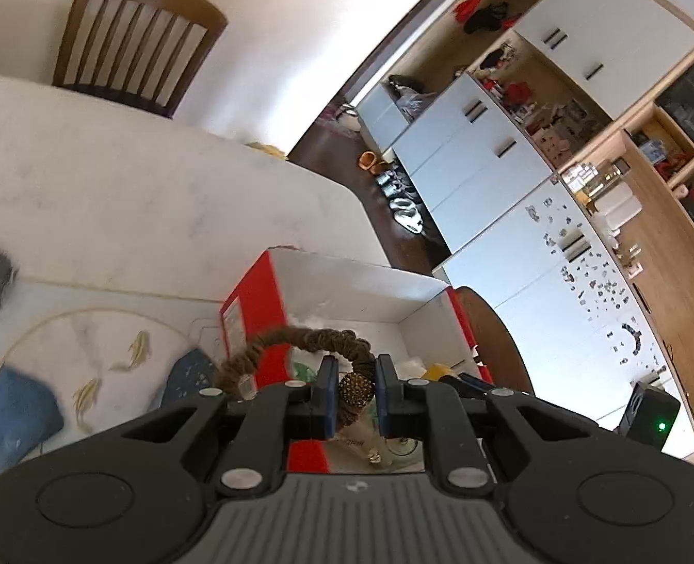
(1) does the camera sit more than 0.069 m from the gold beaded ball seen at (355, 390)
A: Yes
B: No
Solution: A
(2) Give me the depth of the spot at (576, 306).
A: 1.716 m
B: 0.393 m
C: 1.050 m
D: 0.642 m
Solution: A
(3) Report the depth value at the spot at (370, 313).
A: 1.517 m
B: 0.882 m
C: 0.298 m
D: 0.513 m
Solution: D
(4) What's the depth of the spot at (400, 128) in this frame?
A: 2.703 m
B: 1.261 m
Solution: A
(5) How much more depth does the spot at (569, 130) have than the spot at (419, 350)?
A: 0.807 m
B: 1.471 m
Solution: B
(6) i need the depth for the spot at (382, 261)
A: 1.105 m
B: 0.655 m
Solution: B
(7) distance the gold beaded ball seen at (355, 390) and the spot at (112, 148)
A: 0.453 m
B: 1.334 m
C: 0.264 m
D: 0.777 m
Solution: A
